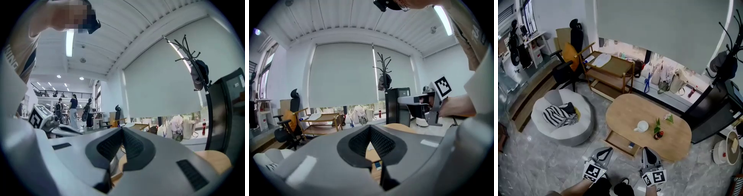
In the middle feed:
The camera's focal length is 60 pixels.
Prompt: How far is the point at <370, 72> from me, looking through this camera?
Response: Approximately 1.515 metres

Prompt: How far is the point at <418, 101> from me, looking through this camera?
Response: Approximately 0.156 metres

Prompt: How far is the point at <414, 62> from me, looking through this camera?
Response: Approximately 1.968 metres

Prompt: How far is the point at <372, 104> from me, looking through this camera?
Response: Approximately 1.713 metres

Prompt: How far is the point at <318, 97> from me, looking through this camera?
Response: Approximately 1.130 metres

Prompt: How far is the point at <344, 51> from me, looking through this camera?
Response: Approximately 1.300 metres

